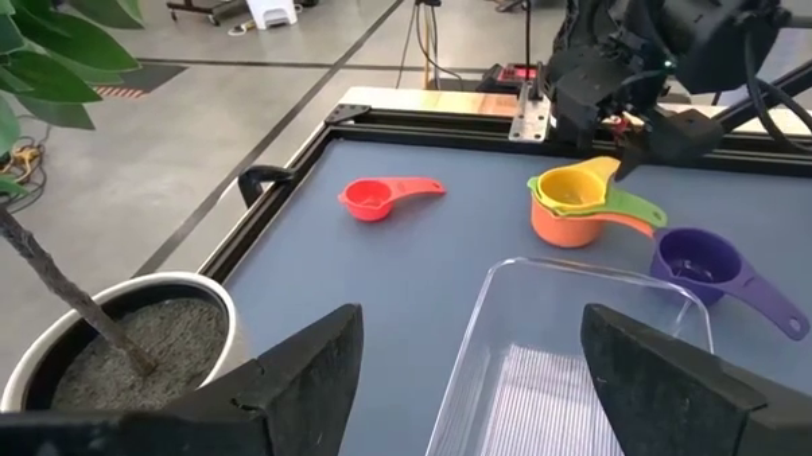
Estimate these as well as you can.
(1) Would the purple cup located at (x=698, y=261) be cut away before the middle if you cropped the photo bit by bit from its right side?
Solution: yes
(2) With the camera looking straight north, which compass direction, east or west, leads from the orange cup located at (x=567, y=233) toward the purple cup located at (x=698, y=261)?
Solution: east
